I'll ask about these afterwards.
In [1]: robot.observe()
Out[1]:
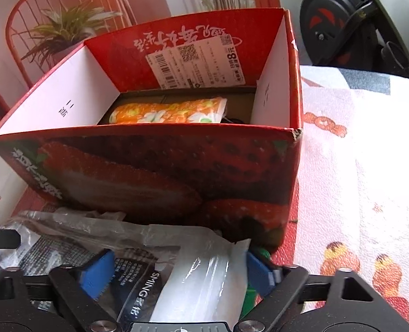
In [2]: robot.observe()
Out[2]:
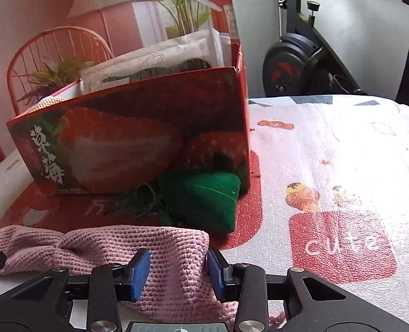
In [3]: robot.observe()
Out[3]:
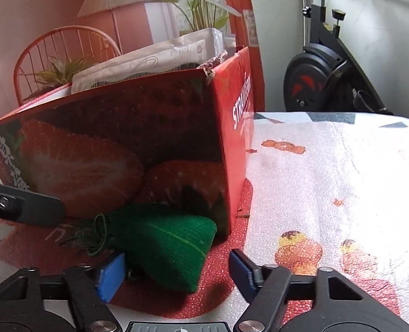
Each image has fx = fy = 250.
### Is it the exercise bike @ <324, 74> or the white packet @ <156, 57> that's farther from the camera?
The exercise bike.

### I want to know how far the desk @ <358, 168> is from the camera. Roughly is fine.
26 cm.

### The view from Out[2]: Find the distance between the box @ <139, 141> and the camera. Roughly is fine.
25 cm.

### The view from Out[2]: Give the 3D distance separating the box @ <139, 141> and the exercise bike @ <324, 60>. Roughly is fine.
94 cm.

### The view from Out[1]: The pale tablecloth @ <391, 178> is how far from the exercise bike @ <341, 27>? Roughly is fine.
86 cm.

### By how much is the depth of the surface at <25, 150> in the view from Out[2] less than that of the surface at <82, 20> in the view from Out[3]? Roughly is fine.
39 cm.

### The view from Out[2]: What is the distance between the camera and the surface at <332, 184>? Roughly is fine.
25 cm.

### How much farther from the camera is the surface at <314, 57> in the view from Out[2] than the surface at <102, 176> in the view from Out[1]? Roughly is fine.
71 cm.

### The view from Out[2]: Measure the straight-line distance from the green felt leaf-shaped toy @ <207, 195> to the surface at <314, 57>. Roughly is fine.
95 cm.

